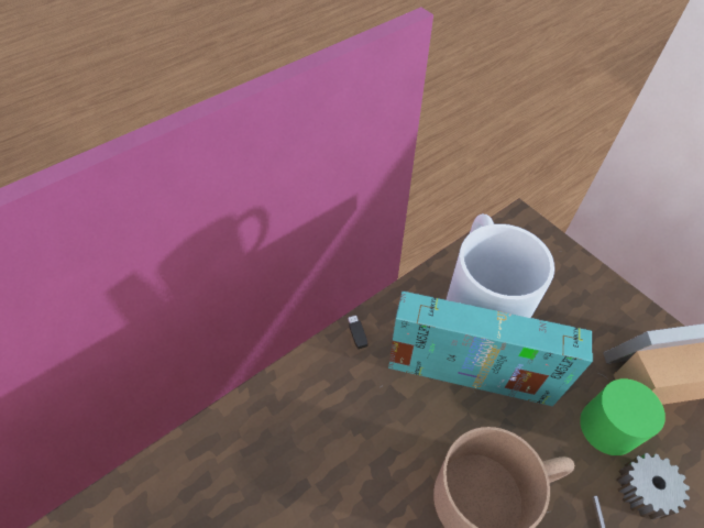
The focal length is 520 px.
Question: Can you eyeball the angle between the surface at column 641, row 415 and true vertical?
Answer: 90°

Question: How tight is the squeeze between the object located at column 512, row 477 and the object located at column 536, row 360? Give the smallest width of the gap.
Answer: 5.4 centimetres

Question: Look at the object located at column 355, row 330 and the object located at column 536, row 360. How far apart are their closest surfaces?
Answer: 2.3 centimetres

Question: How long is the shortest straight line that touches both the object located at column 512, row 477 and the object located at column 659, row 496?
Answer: 4.7 centimetres

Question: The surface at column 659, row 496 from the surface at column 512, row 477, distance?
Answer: 10.3 centimetres

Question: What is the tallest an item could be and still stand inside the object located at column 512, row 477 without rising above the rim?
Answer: 5.7 centimetres

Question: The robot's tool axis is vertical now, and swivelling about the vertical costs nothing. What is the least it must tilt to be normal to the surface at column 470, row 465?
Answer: 0°

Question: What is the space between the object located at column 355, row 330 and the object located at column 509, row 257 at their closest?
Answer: 7.4 centimetres

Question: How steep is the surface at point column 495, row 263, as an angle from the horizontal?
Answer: 90°

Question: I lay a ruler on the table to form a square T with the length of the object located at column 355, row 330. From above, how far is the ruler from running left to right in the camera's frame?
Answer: 18°

